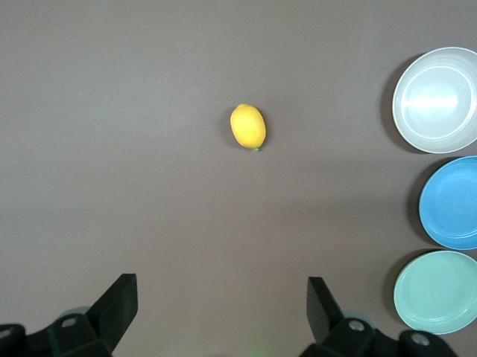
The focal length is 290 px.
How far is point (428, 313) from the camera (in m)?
0.646
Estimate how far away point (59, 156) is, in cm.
60.9
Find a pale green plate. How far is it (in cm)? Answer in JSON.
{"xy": [438, 291], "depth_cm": 63.6}
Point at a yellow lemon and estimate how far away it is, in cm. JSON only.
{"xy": [248, 126], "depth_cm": 52.7}
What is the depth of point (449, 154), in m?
0.588
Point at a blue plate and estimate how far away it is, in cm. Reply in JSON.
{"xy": [455, 202], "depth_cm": 59.8}
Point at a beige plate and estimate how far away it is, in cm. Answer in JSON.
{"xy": [436, 100], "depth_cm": 56.1}
